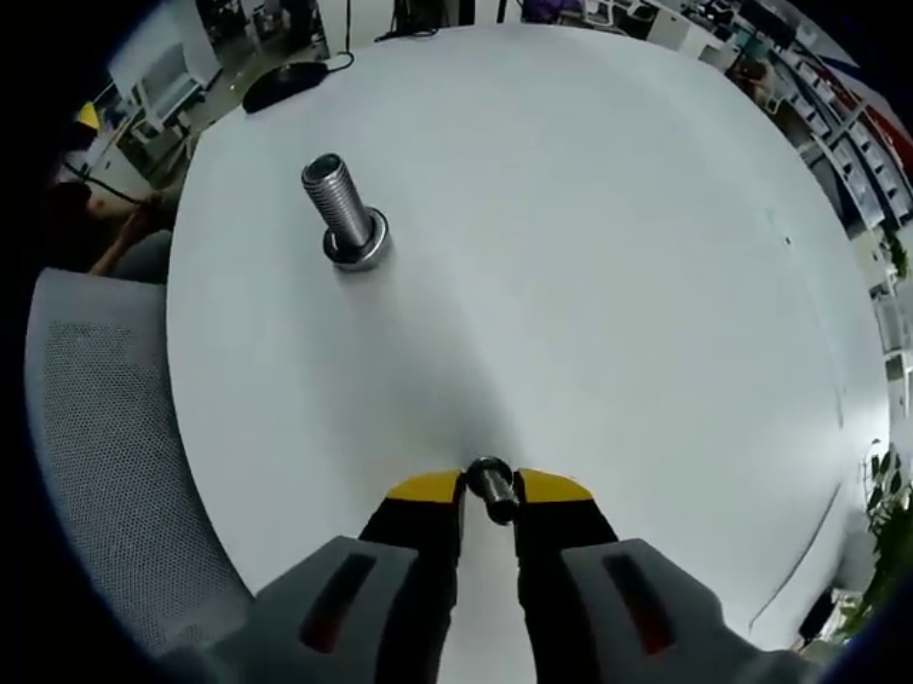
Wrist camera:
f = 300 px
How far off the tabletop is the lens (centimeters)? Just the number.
14.3
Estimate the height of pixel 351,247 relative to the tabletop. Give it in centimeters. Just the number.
1.8
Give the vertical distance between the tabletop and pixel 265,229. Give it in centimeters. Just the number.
0.0
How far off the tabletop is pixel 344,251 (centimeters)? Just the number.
1.7
